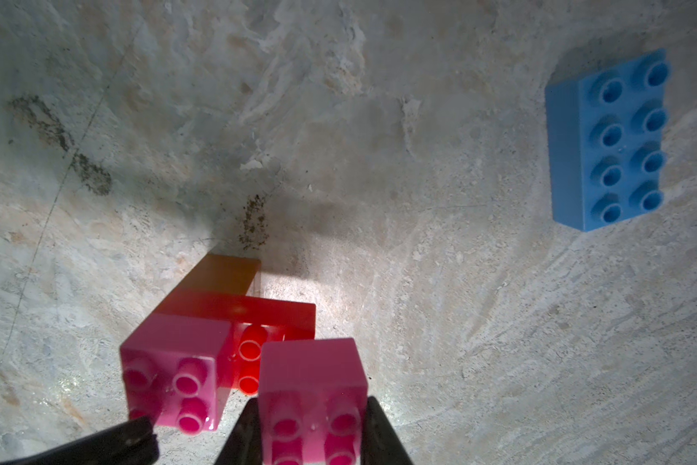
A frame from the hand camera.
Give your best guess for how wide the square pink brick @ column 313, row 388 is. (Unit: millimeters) I'd estimate 31 millimeters.
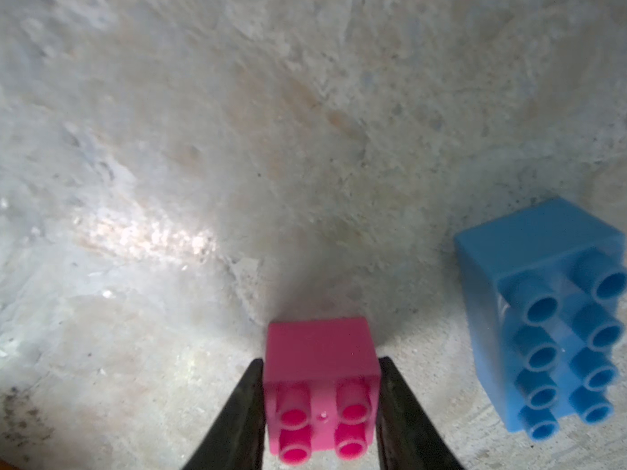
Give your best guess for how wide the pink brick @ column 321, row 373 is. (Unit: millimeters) I'd estimate 31 millimeters.
